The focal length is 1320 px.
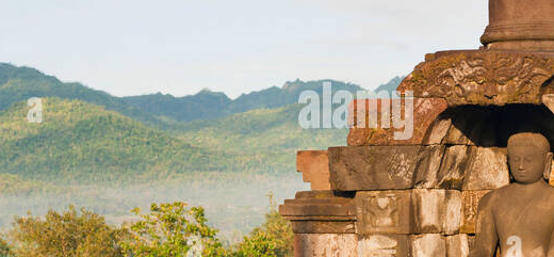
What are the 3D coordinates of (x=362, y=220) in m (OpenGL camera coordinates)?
(0.74, -0.79, -11.30)

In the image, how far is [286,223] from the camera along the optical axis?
56715 mm

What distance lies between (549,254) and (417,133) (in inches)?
60.3

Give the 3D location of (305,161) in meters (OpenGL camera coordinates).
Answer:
(0.26, -0.30, -12.19)

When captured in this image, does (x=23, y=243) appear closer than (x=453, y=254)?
No

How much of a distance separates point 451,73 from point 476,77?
224 mm

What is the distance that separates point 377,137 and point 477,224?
1.16 meters

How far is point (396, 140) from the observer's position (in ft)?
36.7

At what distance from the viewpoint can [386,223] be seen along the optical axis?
1123 centimetres

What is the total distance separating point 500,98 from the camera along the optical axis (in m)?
10.8

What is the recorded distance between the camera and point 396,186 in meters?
11.2

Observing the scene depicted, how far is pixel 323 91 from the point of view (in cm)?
1654

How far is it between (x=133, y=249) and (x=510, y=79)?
22894 mm

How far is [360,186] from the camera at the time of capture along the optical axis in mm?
11344

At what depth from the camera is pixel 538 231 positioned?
11.1 m

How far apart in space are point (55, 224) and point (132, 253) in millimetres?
3925

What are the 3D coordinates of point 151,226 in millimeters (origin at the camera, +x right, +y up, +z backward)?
(-2662, -2092, -28355)

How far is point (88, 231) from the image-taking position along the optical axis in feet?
185

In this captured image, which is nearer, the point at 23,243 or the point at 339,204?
the point at 339,204

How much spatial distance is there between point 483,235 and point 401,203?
2.55 feet
